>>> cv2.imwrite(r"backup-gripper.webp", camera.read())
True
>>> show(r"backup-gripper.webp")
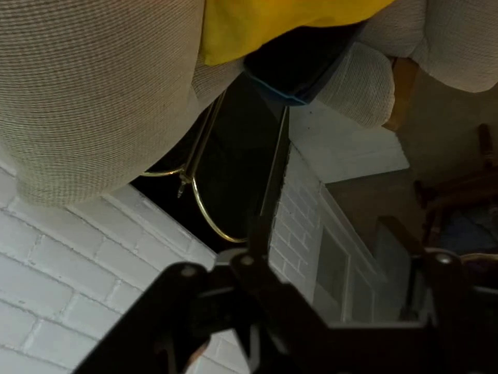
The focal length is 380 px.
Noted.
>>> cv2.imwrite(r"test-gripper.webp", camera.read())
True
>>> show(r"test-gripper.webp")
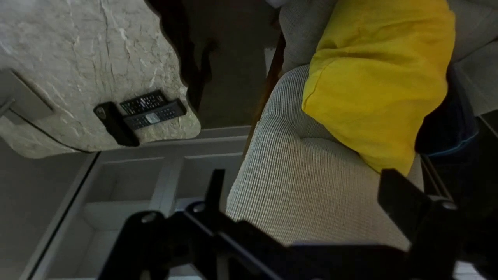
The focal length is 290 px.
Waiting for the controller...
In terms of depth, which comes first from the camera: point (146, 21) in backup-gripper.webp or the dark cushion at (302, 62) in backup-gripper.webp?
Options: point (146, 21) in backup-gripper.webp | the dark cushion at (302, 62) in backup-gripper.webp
point (146, 21) in backup-gripper.webp
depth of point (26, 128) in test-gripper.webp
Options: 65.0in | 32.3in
32.3in
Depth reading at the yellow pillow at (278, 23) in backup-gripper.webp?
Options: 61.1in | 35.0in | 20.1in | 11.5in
20.1in
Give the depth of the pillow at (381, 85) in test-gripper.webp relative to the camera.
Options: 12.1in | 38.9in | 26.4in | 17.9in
17.9in
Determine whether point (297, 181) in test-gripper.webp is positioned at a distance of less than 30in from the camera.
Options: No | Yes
Yes
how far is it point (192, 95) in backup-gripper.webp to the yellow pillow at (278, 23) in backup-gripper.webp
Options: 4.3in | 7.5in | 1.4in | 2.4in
7.5in
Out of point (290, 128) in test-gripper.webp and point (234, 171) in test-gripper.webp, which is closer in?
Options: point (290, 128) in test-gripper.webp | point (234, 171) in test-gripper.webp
point (290, 128) in test-gripper.webp
